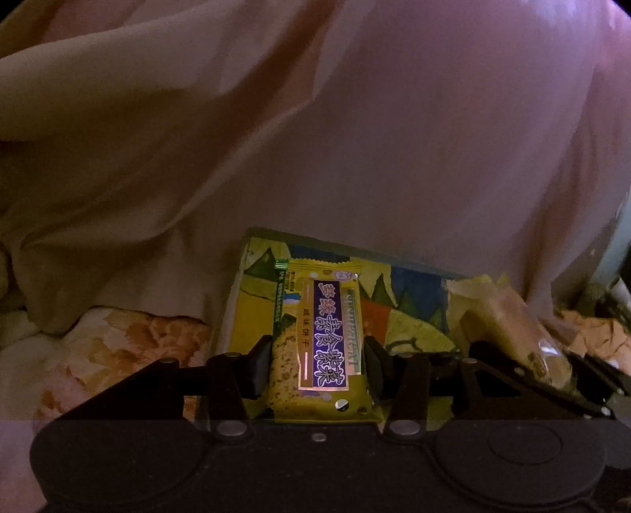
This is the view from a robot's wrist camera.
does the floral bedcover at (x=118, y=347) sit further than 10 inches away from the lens nope
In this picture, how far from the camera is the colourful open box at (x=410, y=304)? around 13.1 inches
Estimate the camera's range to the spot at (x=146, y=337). around 7.0 inches
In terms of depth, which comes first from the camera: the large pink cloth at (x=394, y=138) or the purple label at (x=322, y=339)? the purple label
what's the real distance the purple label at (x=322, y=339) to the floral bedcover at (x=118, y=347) around 5.5 inches
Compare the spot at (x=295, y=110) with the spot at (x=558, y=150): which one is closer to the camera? the spot at (x=295, y=110)
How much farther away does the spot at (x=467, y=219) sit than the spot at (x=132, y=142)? around 8.6 inches
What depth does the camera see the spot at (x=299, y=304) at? around 6.3 inches
